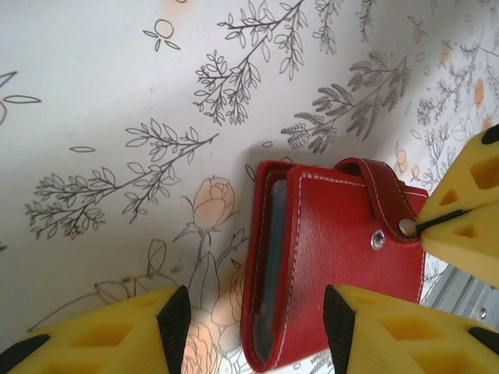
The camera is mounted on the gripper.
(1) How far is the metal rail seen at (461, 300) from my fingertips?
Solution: 23.8 cm.
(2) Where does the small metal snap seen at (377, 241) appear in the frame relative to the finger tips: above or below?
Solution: Above.
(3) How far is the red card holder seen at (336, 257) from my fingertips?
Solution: 3.6 cm.
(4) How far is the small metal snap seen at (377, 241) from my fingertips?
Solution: 6.3 cm.
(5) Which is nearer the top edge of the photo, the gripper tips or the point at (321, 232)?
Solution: The point at (321, 232).
